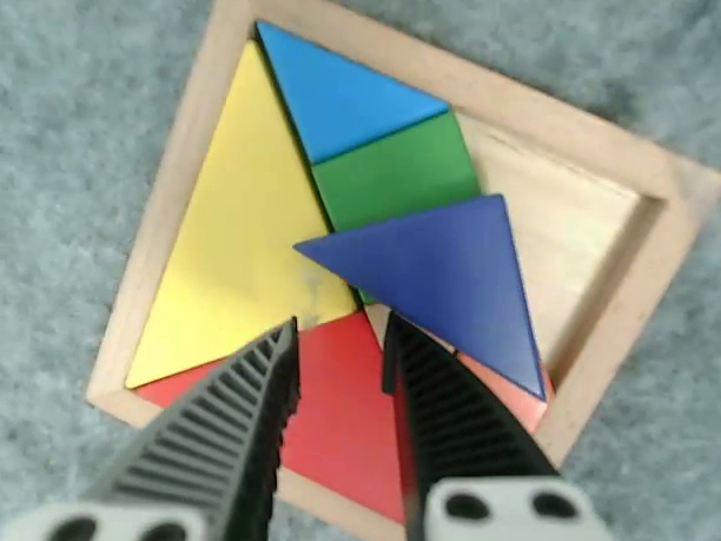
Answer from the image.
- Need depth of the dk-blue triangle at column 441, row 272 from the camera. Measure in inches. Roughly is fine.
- ~5in
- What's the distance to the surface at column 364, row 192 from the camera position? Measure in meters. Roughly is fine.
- ~0.13m
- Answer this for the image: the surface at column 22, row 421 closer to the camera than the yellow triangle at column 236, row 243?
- no
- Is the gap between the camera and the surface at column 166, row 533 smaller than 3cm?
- no
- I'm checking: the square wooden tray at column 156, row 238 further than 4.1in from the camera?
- yes
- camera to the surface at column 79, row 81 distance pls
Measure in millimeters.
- ~140mm
